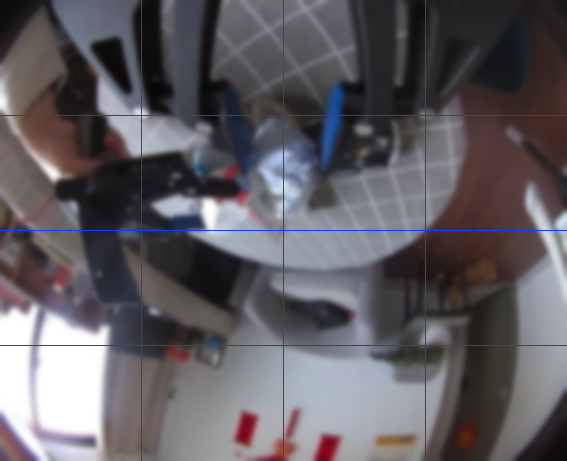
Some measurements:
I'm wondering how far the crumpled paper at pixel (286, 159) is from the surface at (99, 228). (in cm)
About 13.6 cm apart.
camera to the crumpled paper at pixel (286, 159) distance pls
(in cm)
Looks like 11.1 cm.
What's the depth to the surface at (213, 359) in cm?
I'd estimate 145.6 cm.
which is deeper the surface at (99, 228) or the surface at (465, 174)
The surface at (465, 174) is more distant.
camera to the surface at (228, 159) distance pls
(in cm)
Depth: 20.8 cm.
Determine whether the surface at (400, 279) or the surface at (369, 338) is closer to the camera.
The surface at (369, 338) sits closer.
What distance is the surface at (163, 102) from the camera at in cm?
6.1 cm, roughly.
